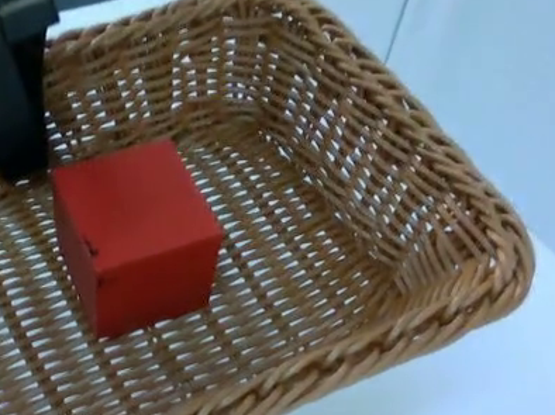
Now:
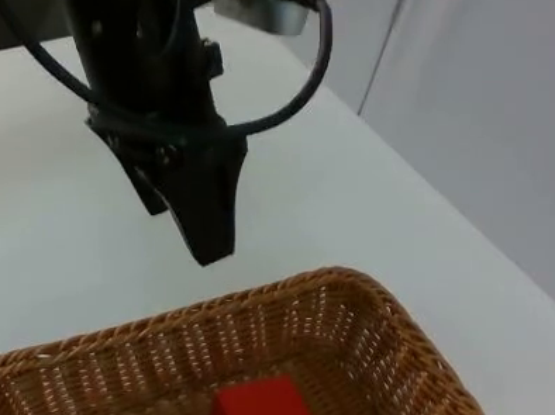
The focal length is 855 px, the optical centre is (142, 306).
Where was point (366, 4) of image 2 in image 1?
out of view
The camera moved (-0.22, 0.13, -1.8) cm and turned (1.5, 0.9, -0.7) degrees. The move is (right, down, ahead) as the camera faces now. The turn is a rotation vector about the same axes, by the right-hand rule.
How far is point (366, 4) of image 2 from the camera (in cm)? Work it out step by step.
Same point in image 1: out of view, so can't triangulate
Depth ~ 77.5 cm
